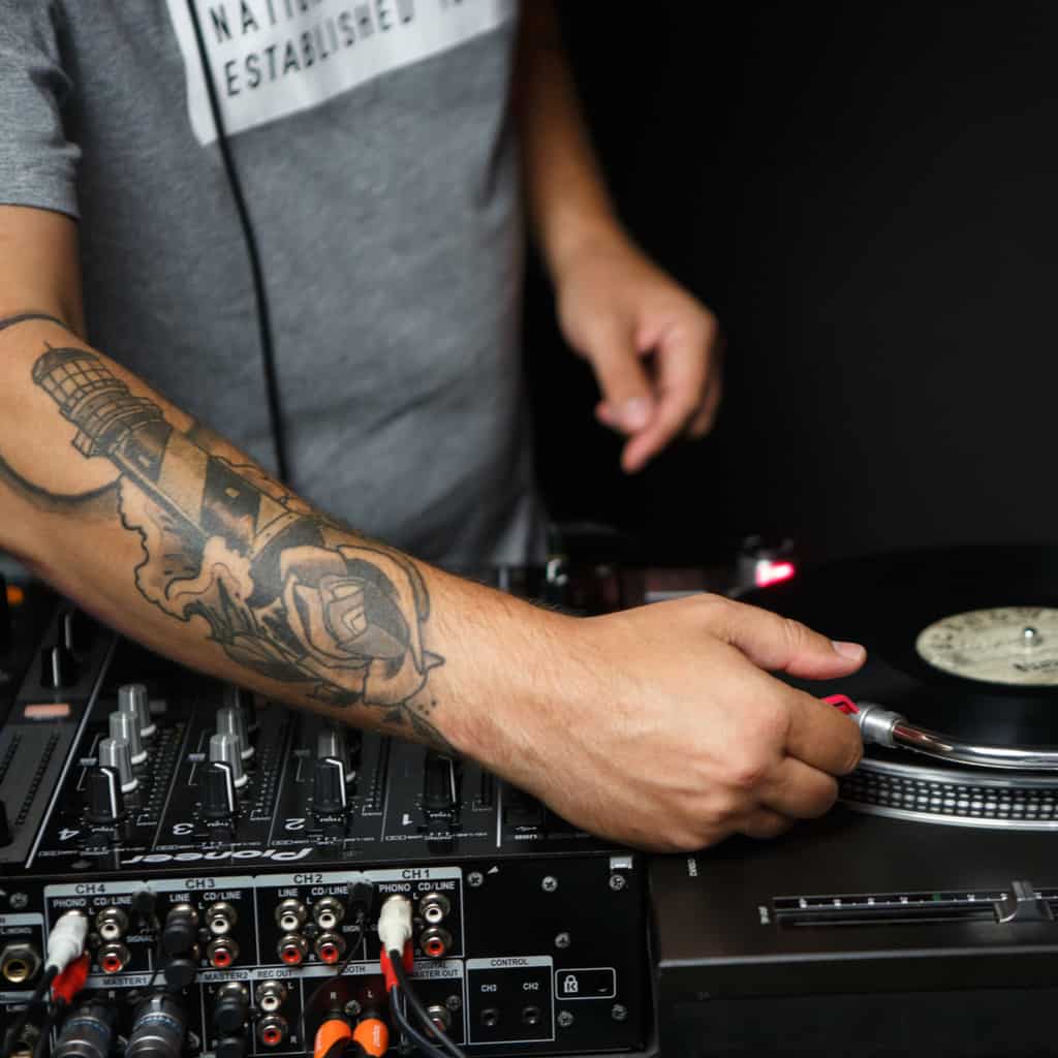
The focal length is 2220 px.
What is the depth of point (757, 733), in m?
0.905
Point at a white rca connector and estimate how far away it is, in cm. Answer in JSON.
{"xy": [67, 939], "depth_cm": 89.0}
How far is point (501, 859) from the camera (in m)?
0.906
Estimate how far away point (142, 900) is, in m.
0.897
